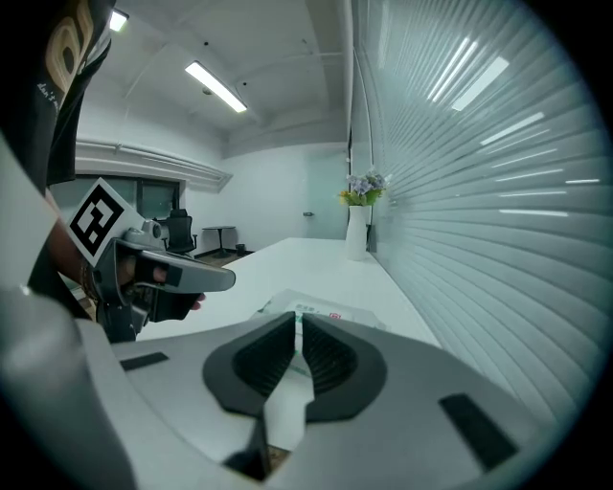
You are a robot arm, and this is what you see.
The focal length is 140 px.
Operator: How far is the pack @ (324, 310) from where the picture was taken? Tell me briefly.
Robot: The pack @ (324, 310) has a depth from the camera of 20.9 cm.
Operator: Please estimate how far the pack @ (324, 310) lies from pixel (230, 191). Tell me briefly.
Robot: Going straight from the pack @ (324, 310) to pixel (230, 191) covers 413.5 cm.
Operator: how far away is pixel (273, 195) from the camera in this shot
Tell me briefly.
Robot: In camera coordinates, pixel (273, 195) has a depth of 323.0 cm.
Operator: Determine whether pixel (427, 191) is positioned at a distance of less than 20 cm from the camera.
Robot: nope
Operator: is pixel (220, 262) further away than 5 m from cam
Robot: nope
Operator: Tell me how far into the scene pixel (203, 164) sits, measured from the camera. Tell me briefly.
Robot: The camera is separated from pixel (203, 164) by 254.7 cm.
